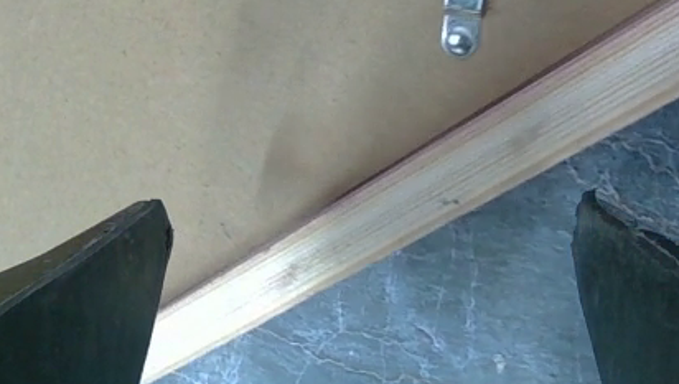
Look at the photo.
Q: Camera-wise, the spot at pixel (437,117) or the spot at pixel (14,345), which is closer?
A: The spot at pixel (14,345).
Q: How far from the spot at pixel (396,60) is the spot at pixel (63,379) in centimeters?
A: 9.6 cm.
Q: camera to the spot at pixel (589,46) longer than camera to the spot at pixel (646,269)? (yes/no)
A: Yes.
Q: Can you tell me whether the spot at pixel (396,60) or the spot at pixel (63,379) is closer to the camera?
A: The spot at pixel (63,379).
